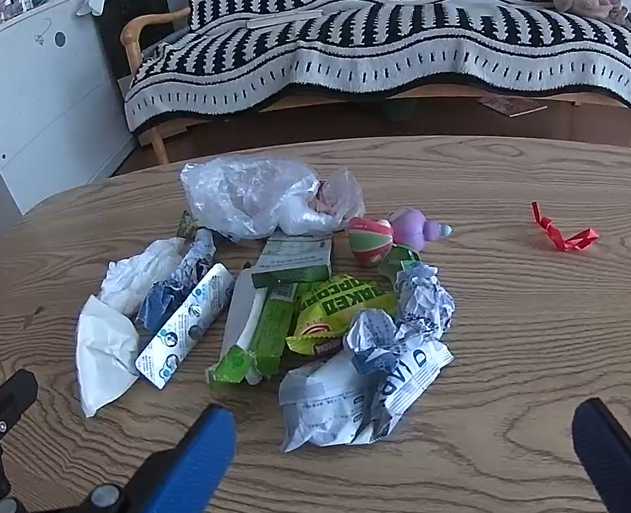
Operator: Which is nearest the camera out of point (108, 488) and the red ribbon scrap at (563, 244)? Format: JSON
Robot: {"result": "point (108, 488)"}
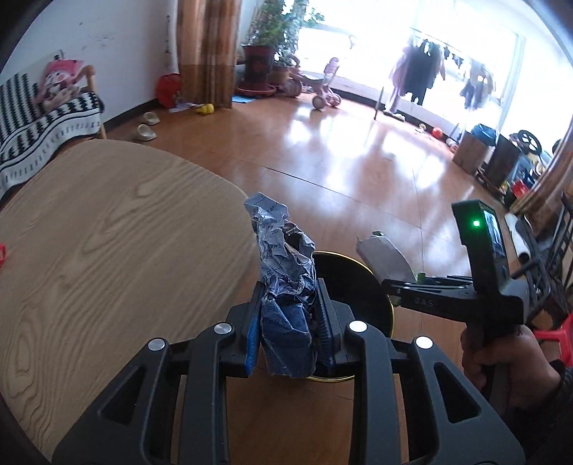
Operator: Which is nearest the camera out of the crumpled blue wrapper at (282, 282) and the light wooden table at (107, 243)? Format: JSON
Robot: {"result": "crumpled blue wrapper"}
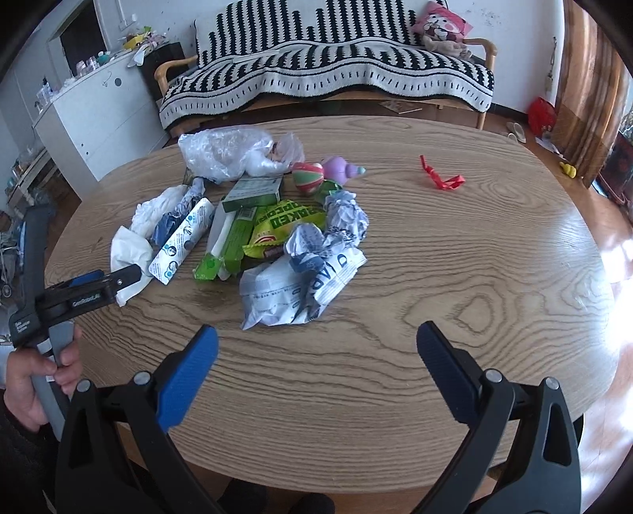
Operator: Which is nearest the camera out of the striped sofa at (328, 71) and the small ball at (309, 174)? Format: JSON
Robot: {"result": "small ball"}
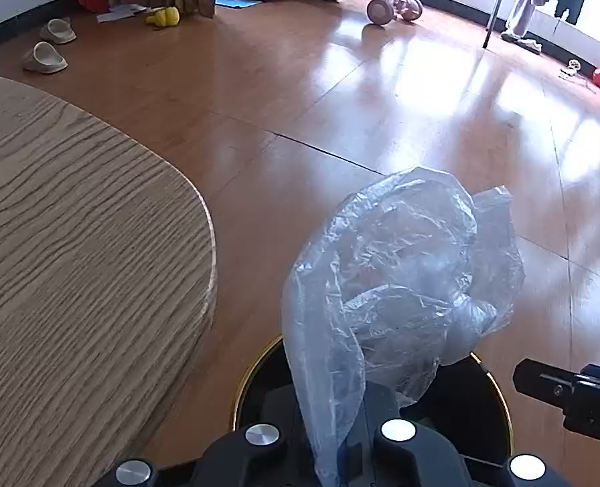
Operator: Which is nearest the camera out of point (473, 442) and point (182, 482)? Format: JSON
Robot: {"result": "point (182, 482)"}
